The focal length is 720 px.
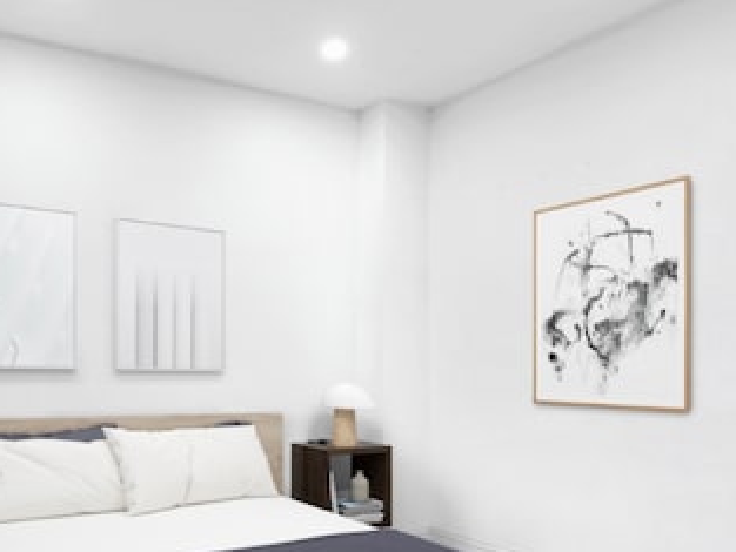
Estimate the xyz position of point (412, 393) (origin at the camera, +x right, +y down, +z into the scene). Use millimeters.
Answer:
(260, 731, 4422)

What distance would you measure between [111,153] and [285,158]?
42.0 inches

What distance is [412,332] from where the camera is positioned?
4473 mm

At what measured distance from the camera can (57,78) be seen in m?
3.58

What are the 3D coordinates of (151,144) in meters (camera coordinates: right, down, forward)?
(-1.17, -0.70, 3.85)

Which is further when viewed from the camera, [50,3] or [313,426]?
[313,426]

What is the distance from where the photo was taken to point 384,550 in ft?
8.20

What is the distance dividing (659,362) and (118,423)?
2559mm

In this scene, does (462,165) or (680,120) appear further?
(462,165)

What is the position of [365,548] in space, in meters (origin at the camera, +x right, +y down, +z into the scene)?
(-0.01, 0.98, 2.52)

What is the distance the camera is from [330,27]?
3570mm

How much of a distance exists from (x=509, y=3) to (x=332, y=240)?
1.70 meters

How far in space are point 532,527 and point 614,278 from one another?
1.37 meters

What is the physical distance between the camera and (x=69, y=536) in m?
2.53

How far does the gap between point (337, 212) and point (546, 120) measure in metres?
1.33

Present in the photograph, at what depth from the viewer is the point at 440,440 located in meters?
4.41

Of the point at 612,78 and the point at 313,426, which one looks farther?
the point at 313,426

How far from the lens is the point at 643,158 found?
3.51 m

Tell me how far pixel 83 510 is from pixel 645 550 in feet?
8.20

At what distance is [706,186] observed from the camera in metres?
3.25

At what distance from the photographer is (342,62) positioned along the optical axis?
13.0 feet
